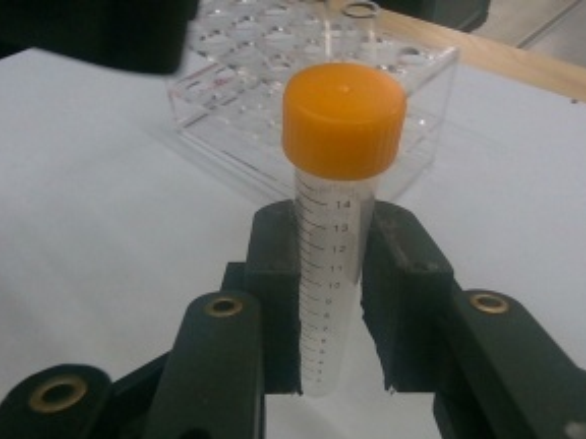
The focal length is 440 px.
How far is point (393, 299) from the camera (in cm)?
7.8
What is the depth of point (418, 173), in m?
0.266
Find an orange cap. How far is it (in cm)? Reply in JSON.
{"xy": [344, 98], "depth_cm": 6.7}
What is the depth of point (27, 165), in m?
0.283
